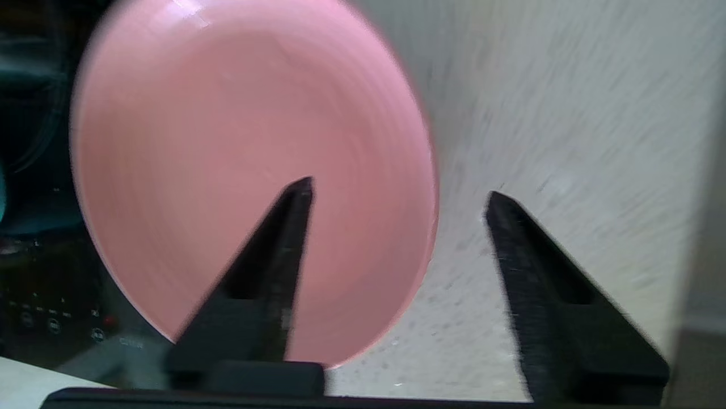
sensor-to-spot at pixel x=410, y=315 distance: 8.2 inches
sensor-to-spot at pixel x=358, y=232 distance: 7.6 inches
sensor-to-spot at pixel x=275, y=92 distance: 7.6 inches
